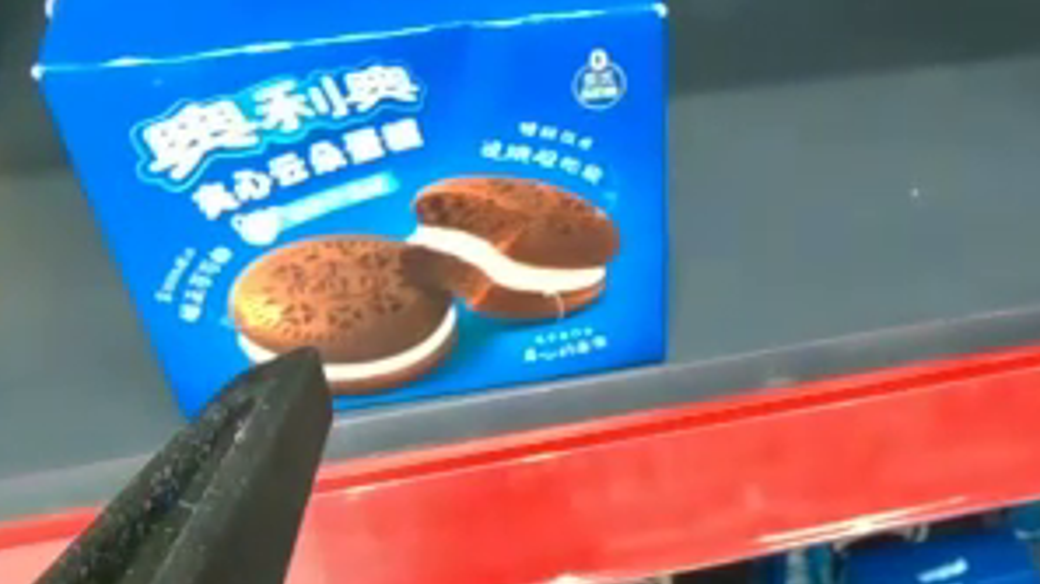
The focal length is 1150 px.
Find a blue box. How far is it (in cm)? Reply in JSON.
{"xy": [351, 64], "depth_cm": 20.4}
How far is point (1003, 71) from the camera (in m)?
0.370
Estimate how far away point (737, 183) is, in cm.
32.5
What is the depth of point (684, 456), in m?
0.270
